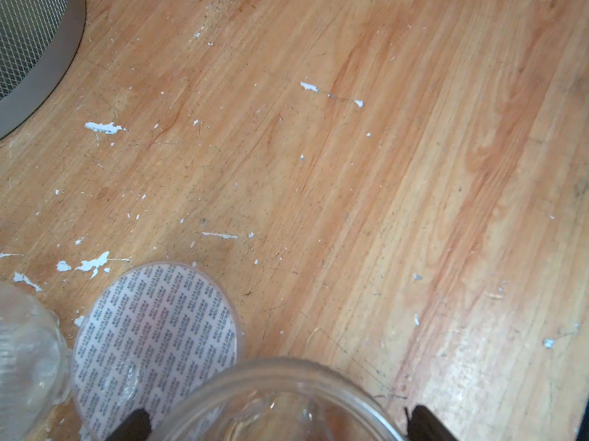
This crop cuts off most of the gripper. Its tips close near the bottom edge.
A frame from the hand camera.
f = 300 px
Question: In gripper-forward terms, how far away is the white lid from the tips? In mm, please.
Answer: 54mm

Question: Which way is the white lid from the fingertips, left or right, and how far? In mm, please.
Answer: left: 59mm

